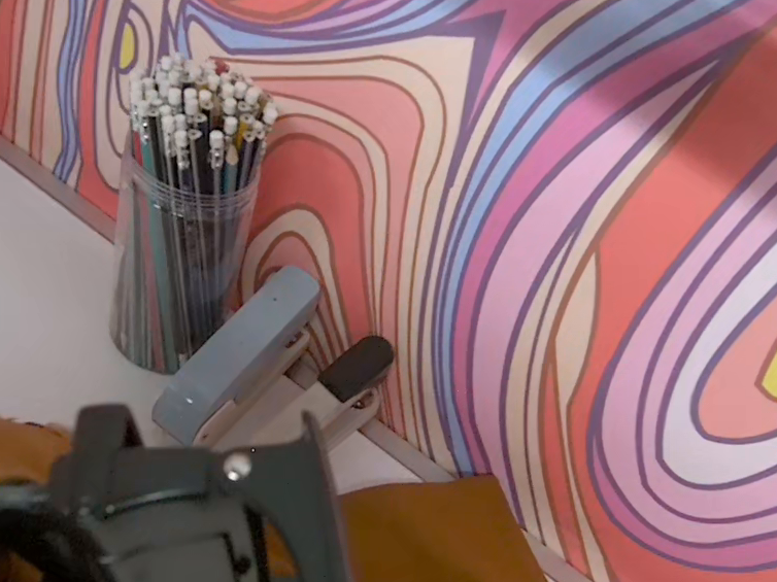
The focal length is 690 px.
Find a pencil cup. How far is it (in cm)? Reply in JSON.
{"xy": [180, 231], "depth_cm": 42.6}
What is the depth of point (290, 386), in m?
0.54
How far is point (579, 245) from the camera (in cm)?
42.1
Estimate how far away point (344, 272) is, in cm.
51.8
